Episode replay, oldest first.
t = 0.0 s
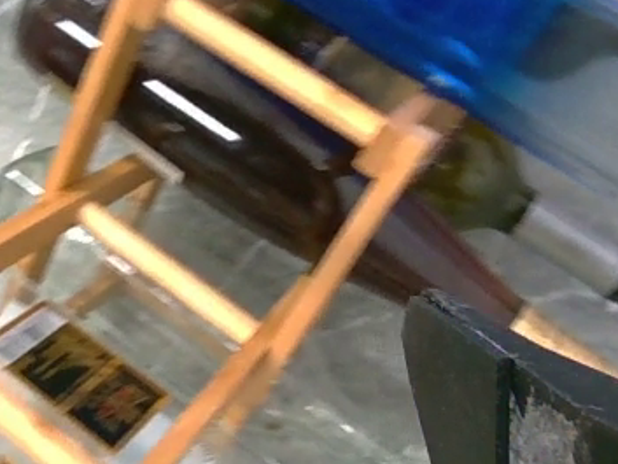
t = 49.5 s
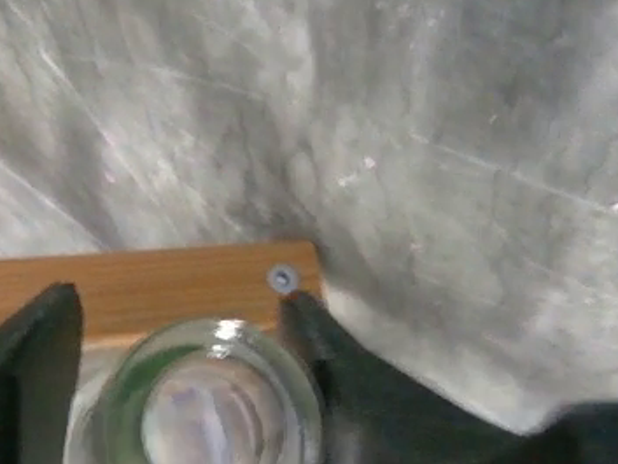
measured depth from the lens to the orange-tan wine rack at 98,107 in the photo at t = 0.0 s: 30.7 centimeters
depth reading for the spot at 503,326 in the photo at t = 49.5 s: 17.8 centimeters
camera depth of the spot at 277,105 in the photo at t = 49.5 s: 15.8 centimeters
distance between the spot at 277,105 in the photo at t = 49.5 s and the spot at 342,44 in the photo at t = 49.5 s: 2.6 centimeters
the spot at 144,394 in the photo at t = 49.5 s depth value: 10.2 centimeters
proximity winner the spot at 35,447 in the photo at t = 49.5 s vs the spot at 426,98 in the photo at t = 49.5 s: The spot at 35,447 in the photo at t = 49.5 s
